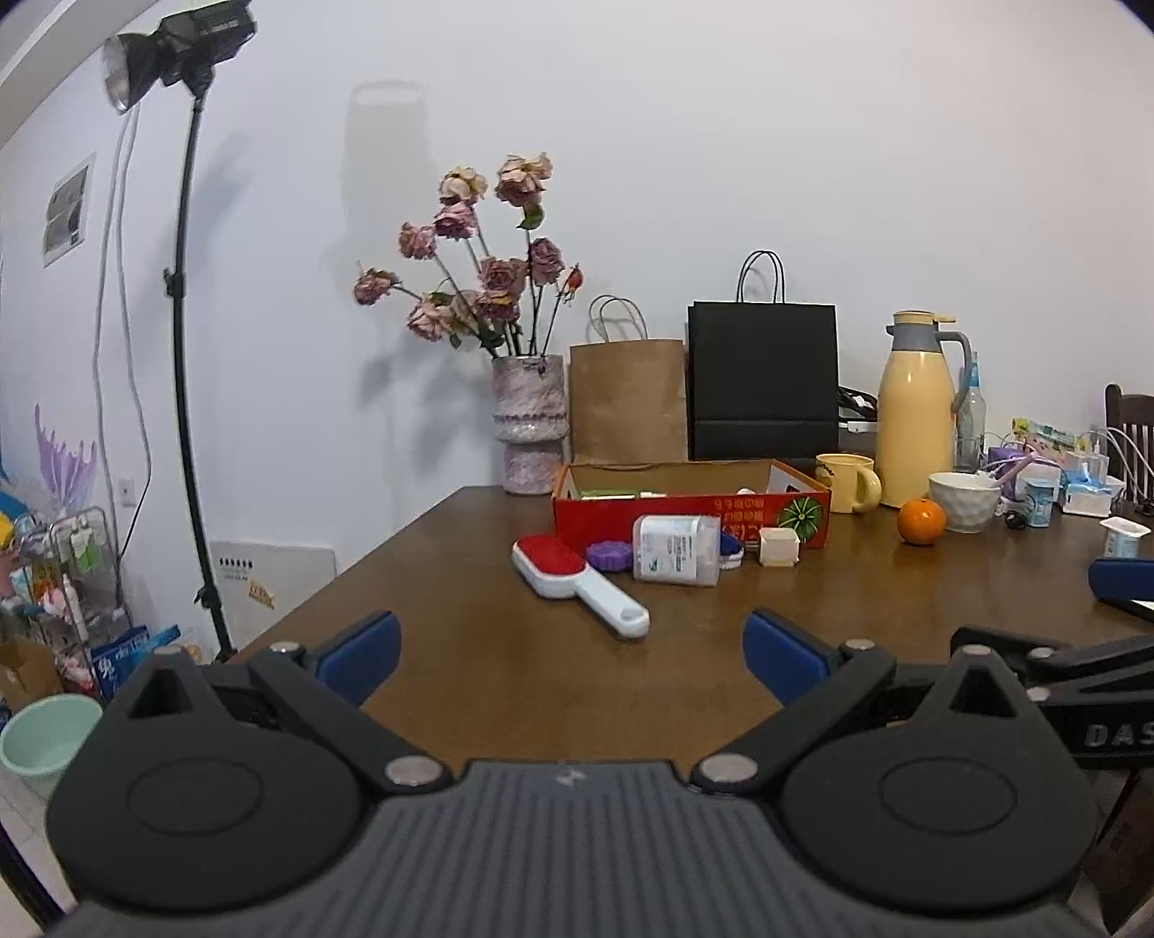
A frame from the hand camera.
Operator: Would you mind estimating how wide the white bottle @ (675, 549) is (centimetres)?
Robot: 8.6
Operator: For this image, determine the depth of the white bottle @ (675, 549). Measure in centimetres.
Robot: 51.0
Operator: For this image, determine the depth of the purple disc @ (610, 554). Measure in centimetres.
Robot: 56.0
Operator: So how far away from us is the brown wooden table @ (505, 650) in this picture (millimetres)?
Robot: 411
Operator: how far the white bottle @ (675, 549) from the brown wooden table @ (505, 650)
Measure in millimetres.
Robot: 194
